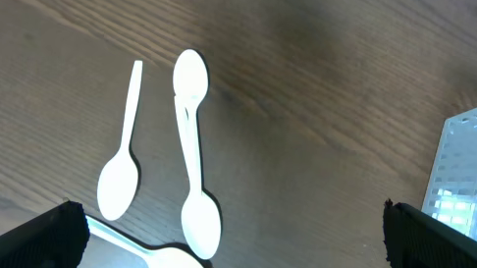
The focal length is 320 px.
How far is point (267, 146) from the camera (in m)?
0.349
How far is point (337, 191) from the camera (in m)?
0.344
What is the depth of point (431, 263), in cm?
7.4
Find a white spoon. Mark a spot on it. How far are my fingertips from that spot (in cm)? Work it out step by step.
Where the fingertips would meet: pixel (228, 220), depth ≈ 9.5 cm
White spoon: pixel (200, 210), depth ≈ 32.4 cm
Forward = object depth − fingertip depth = 32.4 − 9.5 = 22.9 cm
Right of the fingertips ≈ -3.1 cm
Down from the fingertips ≈ 7.1 cm
Distance = √(forward² + right² + down²) = √(22.9² + (-3.1)² + 7.1²) = 24.2 cm
